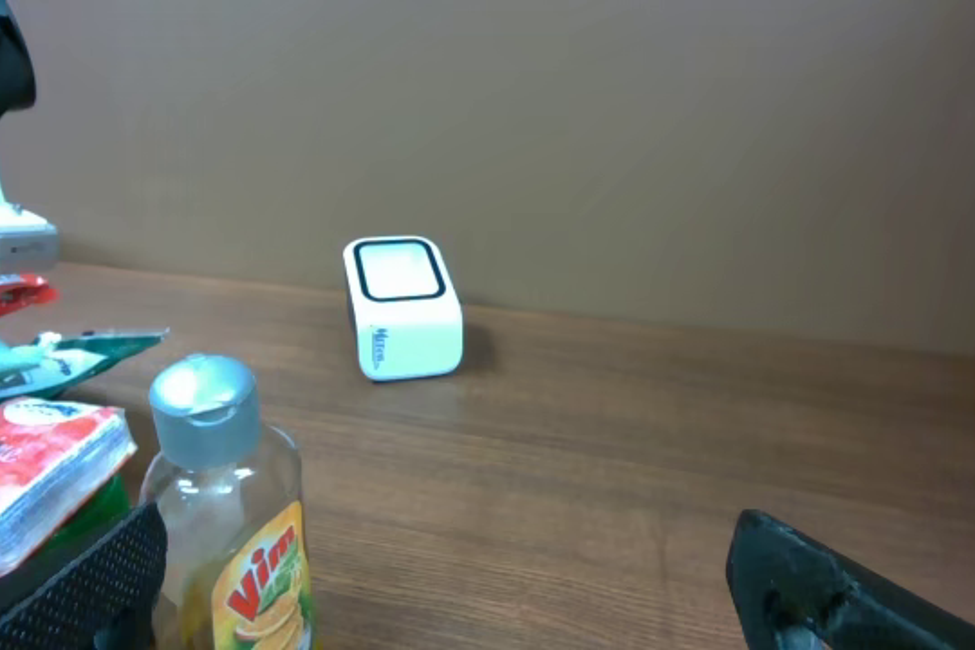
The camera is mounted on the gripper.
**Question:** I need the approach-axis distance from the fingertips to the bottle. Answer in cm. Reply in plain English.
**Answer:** Projected onto the approach axis, the distance from the fingertips to the bottle comes to 7.6 centimetres.

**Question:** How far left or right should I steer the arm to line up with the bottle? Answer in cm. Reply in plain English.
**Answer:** The off-center distance of the bottle from the gripper centerline is 7.2 centimetres left.

